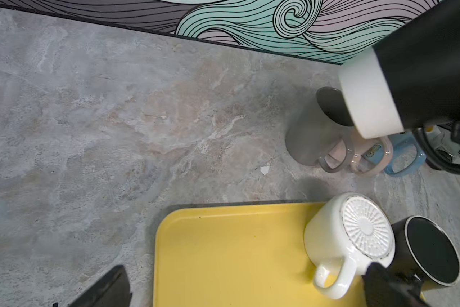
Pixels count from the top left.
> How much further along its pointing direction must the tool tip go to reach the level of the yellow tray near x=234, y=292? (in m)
0.124 metres
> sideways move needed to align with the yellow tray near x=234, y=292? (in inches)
0.4 inches to the left
